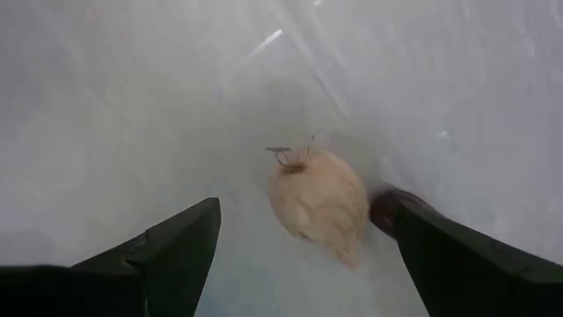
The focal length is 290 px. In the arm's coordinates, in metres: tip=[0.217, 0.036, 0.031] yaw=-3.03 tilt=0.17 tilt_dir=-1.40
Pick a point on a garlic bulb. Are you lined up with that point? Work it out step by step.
Garlic bulb: at (318, 201)
Spot straight below the gripper: (309, 206)
Error right in the picture ≈ 0.004 m
Error up in the picture ≈ 0.002 m
Picture right, in the arm's axes = (cos(yaw), sin(yaw)) = (cos(-3.03), sin(-3.03)) = (-0.994, -0.111)
Picture up, in the arm's axes = (-sin(yaw), cos(yaw)) = (0.111, -0.994)
Move = error right × picture right + error up × picture up = 0.004 × (-0.994, -0.111) + 0.002 × (0.111, -0.994) = (-0.004, -0.002) m
Goal = tip + move = (0.217, 0.036) + (-0.004, -0.002) = (0.213, 0.034) m
Distance to move = √((-0.004)² + (-0.002)²) = 0.004 m
Lined up (within 0.02 m)? 0.004 < 0.02, so yes
